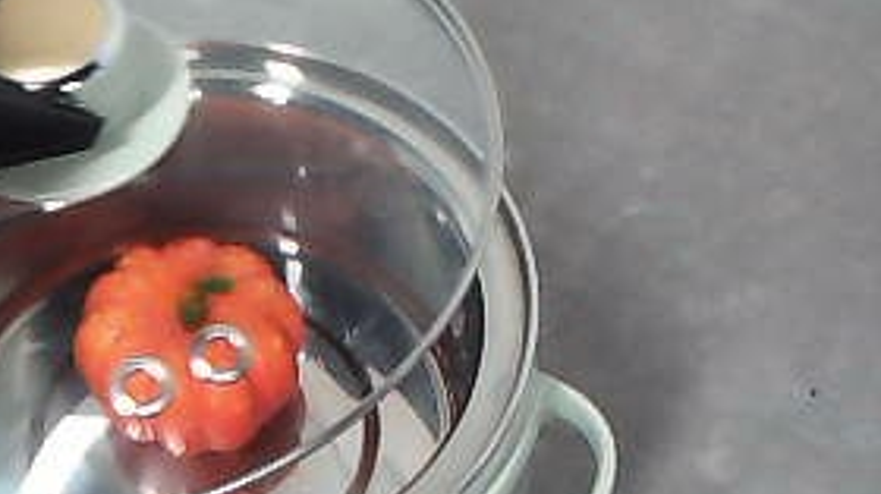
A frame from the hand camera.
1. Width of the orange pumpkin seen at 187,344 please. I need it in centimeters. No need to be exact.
Close to 7 centimeters.
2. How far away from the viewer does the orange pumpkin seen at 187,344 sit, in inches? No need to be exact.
It's 19 inches away.
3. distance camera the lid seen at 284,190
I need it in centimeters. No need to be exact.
53 centimeters from the camera.
